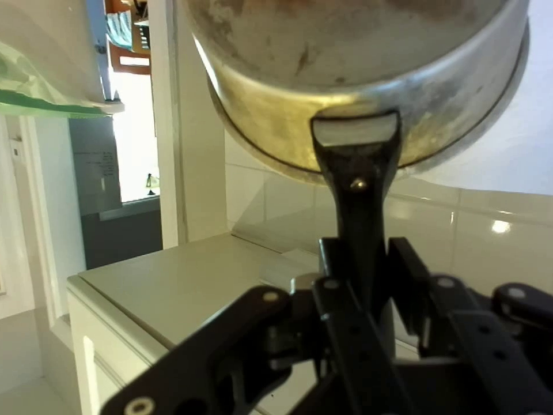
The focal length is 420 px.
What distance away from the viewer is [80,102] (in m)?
0.430

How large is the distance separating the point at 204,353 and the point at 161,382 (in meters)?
0.011

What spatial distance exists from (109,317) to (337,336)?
512 mm

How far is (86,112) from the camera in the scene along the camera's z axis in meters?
0.442

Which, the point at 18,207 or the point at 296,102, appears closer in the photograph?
the point at 296,102

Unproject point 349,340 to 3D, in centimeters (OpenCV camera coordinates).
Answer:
(1.6, 2.9, 9.2)

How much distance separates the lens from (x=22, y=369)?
223.1 cm

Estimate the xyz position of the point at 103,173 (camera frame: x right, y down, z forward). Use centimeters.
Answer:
(-149.1, -29.5, 370.6)

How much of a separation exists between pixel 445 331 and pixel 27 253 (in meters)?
2.234

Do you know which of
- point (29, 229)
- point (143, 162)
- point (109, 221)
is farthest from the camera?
point (143, 162)

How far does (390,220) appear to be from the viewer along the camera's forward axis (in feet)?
1.933

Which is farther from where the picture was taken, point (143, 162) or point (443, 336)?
point (143, 162)

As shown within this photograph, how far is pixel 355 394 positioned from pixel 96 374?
0.642 m

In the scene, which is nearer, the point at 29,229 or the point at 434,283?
the point at 434,283

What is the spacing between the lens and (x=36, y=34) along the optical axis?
1.330 ft

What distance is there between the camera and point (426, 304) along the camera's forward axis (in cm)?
12.1

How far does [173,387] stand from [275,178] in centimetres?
65.3

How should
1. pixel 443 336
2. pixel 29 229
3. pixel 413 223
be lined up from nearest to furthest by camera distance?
pixel 443 336 < pixel 413 223 < pixel 29 229

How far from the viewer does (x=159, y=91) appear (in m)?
0.898

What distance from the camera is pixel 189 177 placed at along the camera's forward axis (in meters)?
0.927

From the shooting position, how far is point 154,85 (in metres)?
0.908

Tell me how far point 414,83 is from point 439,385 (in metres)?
0.093

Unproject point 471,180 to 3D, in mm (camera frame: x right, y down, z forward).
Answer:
(158, -22, 336)
